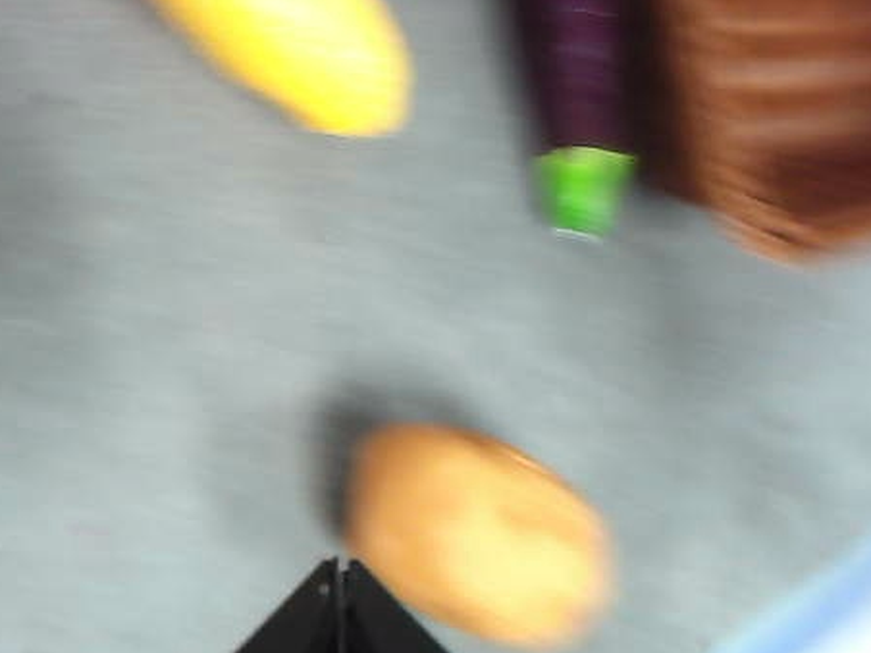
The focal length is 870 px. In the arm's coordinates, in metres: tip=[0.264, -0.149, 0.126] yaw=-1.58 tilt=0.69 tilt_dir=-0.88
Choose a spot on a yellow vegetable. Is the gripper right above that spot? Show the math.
Yellow vegetable: at (293, 22)
Spot straight below the gripper: (107, 543)
Offset right in the picture ~ 0.040 m
Offset up in the picture ~ 0.137 m
Picture right, in the arm's axes = (cos(yaw), sin(yaw)) = (cos(-1.58), sin(-1.58)) = (-0.009, -1.000)
Picture up, in the arm's axes = (-sin(yaw), cos(yaw)) = (1.000, -0.009)
Move = offset right * picture right + offset up * picture up = 0.040 * (-0.009, -1.000) + 0.137 * (1.000, -0.009) = (0.137, -0.041) m
Target = tip + move = (0.264, -0.149) + (0.137, -0.041) = (0.401, -0.190) m
Length of the move = sqrt(0.137**2 + (-0.041)**2) = 0.143 m
Lined up (within 0.02 m)? 0.143 >= 0.02, so no
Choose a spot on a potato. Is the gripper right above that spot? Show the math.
Potato: at (469, 528)
Spot straight below the gripper: (107, 543)
Offset right in the picture ~ 0.084 m
Offset up in the picture ~ 0.002 m
Picture right, in the arm's axes = (cos(yaw), sin(yaw)) = (cos(-1.58), sin(-1.58)) = (-0.009, -1.000)
Picture up, in the arm's axes = (-sin(yaw), cos(yaw)) = (1.000, -0.009)
Move = offset right * picture right + offset up * picture up = 0.084 * (-0.009, -1.000) + 0.002 * (1.000, -0.009) = (0.001, -0.084) m
Target = tip + move = (0.264, -0.149) + (0.001, -0.084) = (0.265, -0.233) m
Length of the move = sqrt(0.001**2 + (-0.084)**2) = 0.084 m
Lined up (within 0.02 m)? 0.084 >= 0.02, so no
